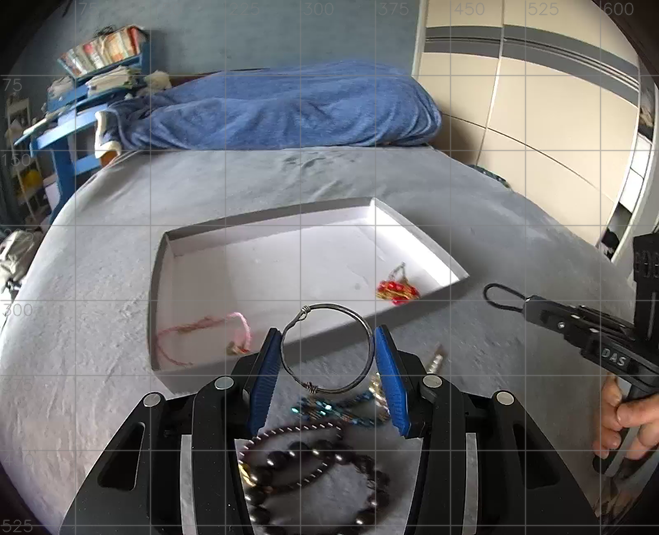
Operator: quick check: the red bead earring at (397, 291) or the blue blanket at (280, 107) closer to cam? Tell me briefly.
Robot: The red bead earring, it seems.
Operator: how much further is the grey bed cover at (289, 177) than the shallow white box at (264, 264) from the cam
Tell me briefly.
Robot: by 21.6 centimeters
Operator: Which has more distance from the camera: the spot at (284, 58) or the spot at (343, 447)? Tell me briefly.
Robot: I think the spot at (284, 58).
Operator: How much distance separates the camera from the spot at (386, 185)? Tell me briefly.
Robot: It's roughly 51.8 centimeters from the lens.
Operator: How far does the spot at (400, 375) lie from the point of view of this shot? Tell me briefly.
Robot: Depth: 7.9 centimeters.
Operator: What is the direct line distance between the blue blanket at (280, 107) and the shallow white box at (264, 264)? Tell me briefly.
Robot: 75.3 centimeters or so.
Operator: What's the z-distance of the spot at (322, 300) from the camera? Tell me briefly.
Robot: I'd say 24.1 centimeters.
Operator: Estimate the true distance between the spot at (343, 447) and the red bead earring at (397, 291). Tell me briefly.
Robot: approx 15.3 centimeters
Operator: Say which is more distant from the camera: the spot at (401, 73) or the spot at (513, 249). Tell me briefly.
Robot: The spot at (401, 73) lies farther out.
